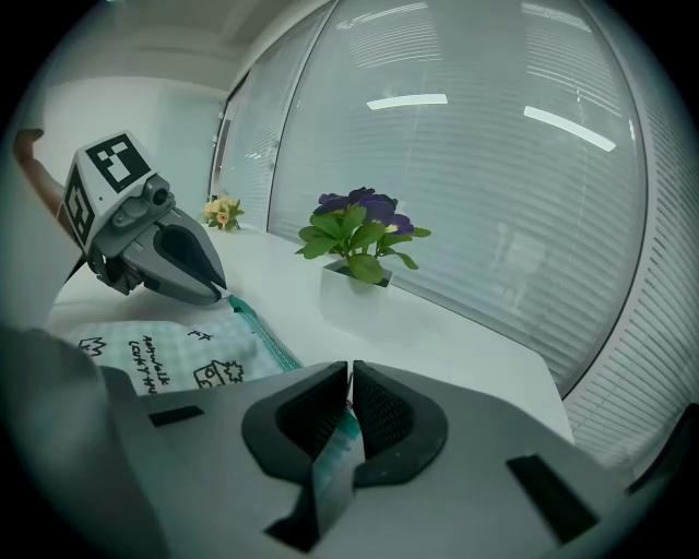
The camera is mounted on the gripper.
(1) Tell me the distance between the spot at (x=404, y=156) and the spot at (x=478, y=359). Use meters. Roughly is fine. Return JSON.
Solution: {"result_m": 0.41}
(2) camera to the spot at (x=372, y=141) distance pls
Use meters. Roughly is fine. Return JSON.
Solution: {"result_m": 0.34}
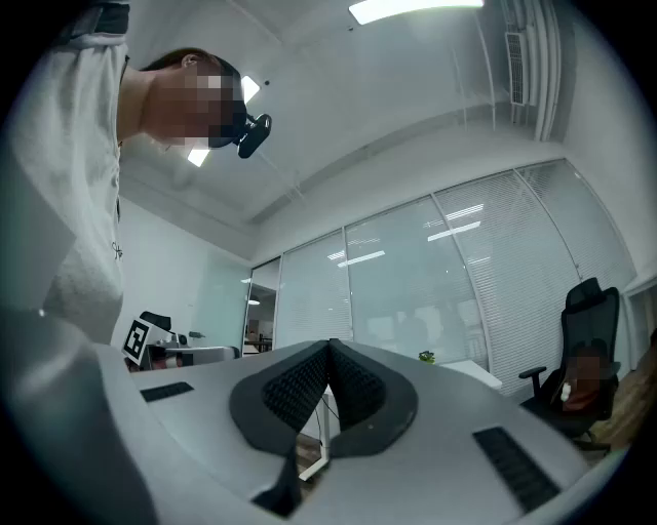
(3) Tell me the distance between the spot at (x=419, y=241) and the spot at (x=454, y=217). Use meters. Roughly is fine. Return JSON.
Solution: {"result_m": 0.42}
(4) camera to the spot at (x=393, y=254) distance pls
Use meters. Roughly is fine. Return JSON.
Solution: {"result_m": 1.43}
